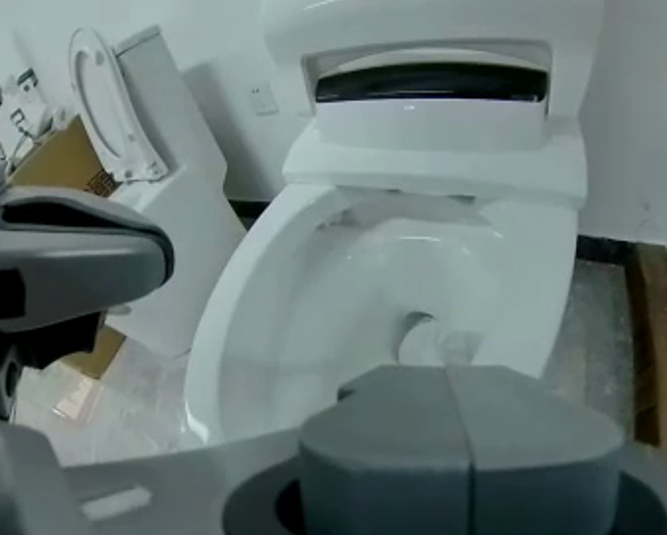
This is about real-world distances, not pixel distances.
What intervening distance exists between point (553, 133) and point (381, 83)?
21.3 centimetres

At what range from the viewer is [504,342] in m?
0.209

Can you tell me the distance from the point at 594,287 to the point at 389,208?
1.821 feet

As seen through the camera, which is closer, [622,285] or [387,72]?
[387,72]

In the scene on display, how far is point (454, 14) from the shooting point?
8.93 inches

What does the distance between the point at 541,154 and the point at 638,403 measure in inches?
20.58

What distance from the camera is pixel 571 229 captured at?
23.2 cm

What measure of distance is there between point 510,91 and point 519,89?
11 millimetres

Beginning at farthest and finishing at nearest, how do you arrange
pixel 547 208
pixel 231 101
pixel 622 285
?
1. pixel 231 101
2. pixel 622 285
3. pixel 547 208

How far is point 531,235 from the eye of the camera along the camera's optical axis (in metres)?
0.258

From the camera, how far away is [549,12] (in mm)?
171

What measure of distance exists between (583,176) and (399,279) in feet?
1.038

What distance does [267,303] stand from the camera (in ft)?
1.258

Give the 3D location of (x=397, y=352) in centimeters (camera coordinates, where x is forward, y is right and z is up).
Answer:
(50.1, 10.5, -14.8)

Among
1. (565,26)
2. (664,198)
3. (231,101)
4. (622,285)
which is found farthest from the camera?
(231,101)

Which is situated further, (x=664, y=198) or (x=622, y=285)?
(x=622, y=285)

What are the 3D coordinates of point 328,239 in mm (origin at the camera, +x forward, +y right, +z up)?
(476, -8, 43)

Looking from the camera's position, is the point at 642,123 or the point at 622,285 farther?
the point at 622,285

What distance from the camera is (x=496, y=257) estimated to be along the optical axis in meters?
0.354

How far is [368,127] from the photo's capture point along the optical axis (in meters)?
0.363

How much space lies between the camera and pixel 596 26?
151 millimetres

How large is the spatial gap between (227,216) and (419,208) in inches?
26.21

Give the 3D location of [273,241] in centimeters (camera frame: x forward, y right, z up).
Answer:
(39.2, -7.6, 3.2)
